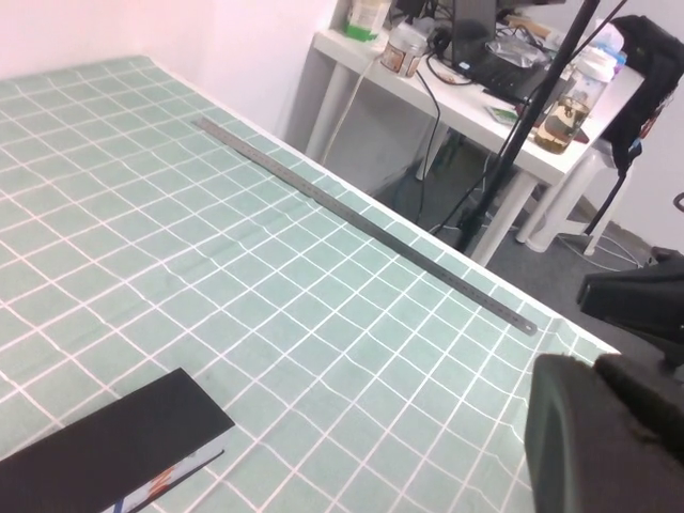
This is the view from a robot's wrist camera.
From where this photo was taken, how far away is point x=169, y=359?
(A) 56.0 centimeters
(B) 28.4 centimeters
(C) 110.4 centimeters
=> A
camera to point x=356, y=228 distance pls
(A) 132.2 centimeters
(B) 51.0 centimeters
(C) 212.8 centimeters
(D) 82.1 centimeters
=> D
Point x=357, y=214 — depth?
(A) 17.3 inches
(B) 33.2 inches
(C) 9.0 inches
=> B
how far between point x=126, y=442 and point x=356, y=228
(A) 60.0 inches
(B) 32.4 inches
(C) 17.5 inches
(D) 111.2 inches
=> C
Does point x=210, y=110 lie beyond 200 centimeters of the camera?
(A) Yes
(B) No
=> B
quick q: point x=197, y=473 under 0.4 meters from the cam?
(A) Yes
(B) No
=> B
